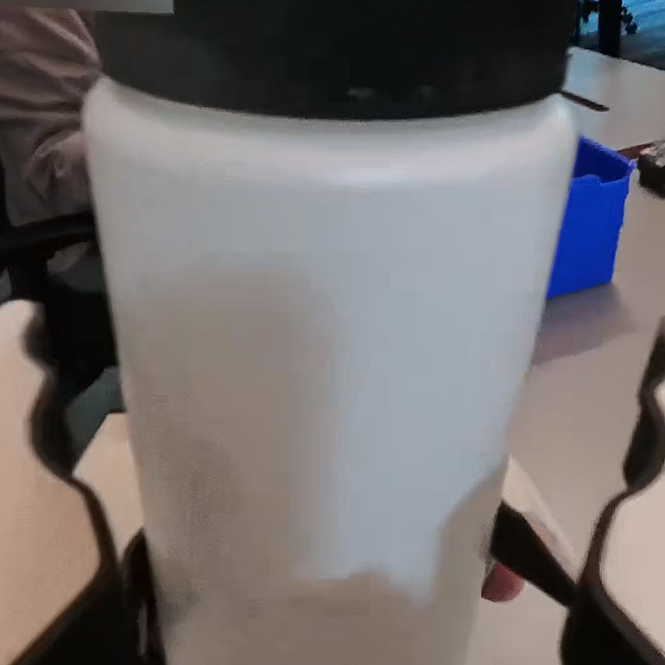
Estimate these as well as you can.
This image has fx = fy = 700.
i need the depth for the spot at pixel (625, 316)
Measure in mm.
approximately 527 millimetres

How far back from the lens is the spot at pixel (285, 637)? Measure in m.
approximately 0.117 metres

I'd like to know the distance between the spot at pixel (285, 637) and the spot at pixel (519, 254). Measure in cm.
approximately 7.5 centimetres

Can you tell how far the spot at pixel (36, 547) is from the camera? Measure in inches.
approximately 3.0 inches

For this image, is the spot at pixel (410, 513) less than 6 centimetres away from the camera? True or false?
false

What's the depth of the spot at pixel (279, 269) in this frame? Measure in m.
approximately 0.081 metres

